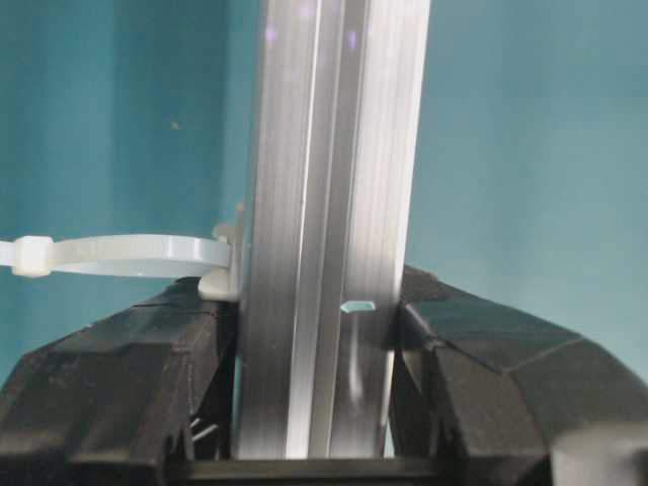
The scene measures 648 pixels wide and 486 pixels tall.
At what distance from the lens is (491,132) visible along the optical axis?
0.977 ft

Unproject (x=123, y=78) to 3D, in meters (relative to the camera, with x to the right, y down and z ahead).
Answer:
(-0.086, -0.073, 0.293)

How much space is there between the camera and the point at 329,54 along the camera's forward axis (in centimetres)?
10.7

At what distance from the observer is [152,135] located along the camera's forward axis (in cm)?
29.8

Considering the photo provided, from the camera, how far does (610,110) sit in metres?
0.30

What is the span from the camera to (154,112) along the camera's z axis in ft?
0.97

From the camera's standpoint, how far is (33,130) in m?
0.30

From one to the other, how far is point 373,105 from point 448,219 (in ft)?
0.67

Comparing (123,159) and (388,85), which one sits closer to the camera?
(388,85)

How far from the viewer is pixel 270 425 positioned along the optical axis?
11.4cm

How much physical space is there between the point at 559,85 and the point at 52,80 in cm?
23.2

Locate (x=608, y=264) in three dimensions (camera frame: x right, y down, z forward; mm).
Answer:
(142, 12, 309)

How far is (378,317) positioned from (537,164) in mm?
215

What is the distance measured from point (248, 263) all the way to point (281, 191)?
0.045ft

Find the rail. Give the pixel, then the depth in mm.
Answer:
(324, 203), 110 mm

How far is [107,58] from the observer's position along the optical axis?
29.2cm

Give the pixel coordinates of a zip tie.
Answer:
[112, 254]

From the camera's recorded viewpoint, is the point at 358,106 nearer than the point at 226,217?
Yes
